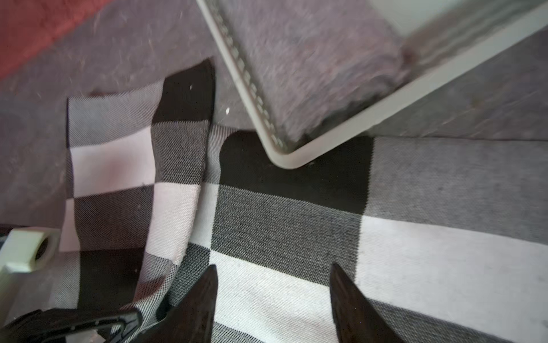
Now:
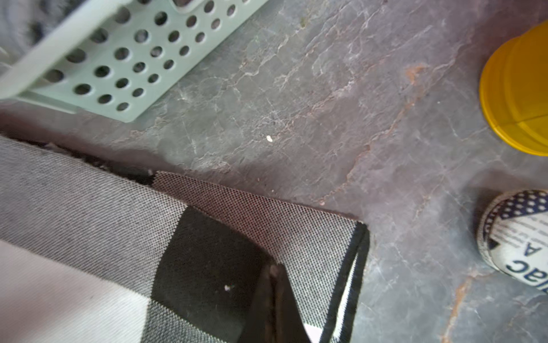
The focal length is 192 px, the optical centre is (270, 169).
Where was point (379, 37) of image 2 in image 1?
out of view
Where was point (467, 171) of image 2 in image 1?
out of view
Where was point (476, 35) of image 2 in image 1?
out of view
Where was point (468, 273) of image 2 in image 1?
out of view
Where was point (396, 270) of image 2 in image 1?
out of view
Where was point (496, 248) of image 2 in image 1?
out of view
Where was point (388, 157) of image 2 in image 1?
out of view
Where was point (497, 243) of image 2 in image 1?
out of view
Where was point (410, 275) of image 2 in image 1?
out of view
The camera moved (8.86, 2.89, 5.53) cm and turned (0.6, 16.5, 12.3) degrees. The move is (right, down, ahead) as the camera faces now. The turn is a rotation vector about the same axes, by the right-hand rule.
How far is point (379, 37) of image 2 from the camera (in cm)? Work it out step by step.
Match in image 1: out of view, so can't triangulate
Depth ≈ 16.2 cm
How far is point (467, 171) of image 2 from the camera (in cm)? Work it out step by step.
Match in image 1: out of view, so can't triangulate
Depth ≈ 15.1 cm
